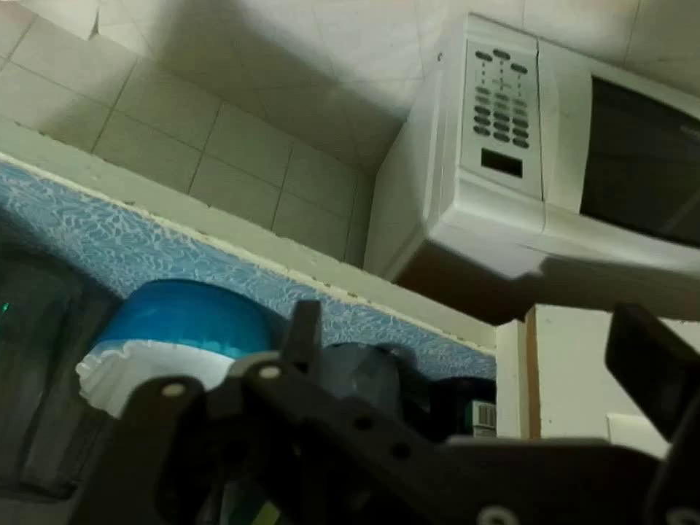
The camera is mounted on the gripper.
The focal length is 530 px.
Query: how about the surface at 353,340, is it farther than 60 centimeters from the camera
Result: no
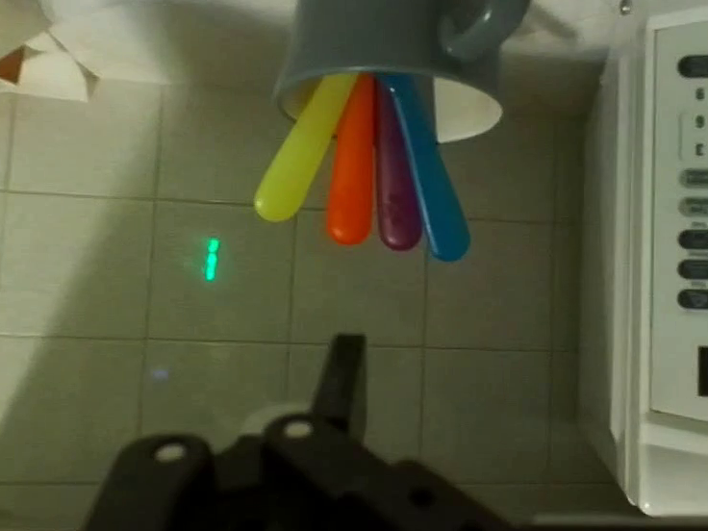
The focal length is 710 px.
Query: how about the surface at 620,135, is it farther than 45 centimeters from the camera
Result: no
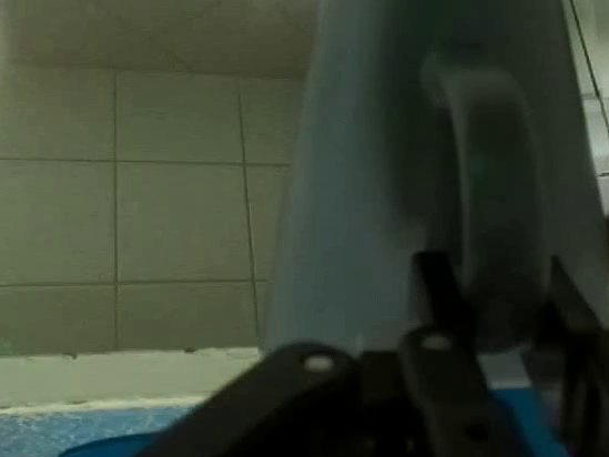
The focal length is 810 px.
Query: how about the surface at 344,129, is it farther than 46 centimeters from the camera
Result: no
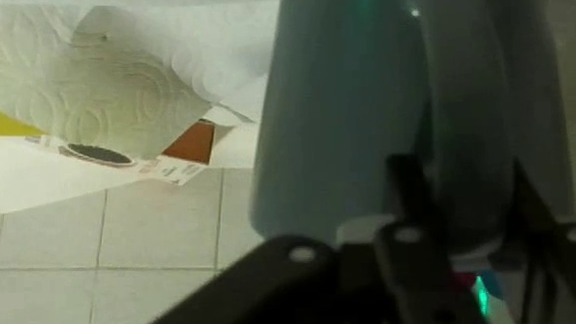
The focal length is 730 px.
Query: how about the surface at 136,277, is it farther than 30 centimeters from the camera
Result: yes
